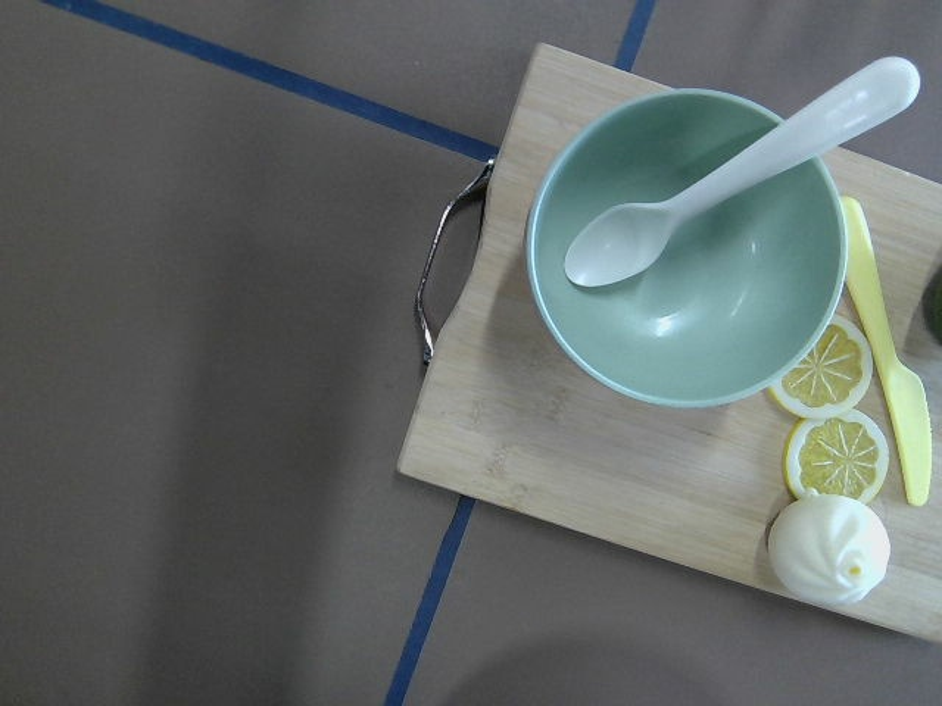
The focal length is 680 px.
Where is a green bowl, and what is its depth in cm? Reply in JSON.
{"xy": [701, 330], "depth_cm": 33.7}
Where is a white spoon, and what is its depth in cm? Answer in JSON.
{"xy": [626, 239], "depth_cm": 32.6}
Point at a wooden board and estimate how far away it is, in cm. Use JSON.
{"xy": [515, 430], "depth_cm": 36.5}
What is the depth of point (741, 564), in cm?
37.6
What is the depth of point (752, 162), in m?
0.29
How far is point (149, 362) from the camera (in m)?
0.36
